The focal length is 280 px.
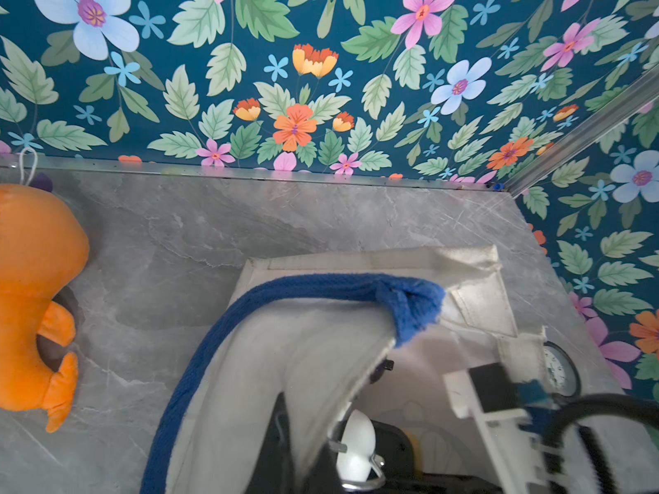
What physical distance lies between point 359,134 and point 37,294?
480mm

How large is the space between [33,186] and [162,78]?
0.631 ft

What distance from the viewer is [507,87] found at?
0.496 meters

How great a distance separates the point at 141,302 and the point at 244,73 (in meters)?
0.307

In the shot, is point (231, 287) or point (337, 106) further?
point (337, 106)

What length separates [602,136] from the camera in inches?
24.40

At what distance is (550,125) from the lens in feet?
1.993

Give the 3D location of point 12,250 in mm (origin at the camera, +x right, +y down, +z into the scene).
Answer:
(-289, 2, 220)

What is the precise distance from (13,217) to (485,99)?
660 millimetres

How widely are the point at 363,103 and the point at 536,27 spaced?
0.247 metres

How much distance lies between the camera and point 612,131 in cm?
60.8

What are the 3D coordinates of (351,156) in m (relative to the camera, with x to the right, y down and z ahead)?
(0.038, -0.162, 0.534)

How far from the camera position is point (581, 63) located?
0.494m

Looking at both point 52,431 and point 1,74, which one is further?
point 1,74

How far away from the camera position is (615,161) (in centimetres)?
60.7

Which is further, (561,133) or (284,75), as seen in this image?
(561,133)

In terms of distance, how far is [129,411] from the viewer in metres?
0.265

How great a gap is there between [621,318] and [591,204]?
0.220 metres

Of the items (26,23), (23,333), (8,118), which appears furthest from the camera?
(8,118)

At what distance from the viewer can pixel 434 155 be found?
23.38 inches

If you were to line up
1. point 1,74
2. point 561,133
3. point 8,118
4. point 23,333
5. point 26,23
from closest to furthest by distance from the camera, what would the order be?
point 23,333 < point 26,23 < point 1,74 < point 8,118 < point 561,133

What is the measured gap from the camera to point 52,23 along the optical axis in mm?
259

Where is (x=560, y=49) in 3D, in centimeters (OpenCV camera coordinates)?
(34.8, -28.1, 46.2)
